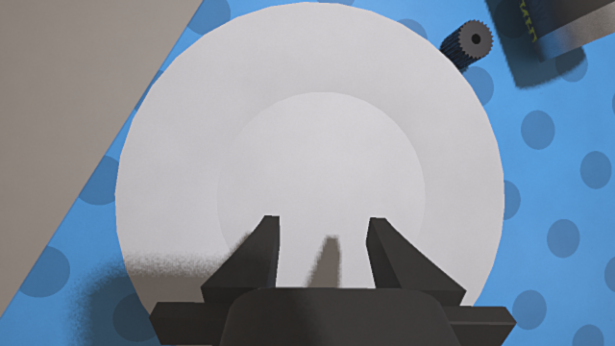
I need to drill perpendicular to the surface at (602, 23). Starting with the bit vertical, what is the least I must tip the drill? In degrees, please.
~61 deg
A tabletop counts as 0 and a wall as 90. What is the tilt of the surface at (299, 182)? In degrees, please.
~0 deg
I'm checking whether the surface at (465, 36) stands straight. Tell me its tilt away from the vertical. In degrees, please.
~89 deg
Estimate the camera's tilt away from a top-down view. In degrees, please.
~8 deg
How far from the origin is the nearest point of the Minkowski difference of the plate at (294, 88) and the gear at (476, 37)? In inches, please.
~0.3 inches
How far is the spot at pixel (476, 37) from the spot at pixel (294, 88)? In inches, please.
~4.8 inches
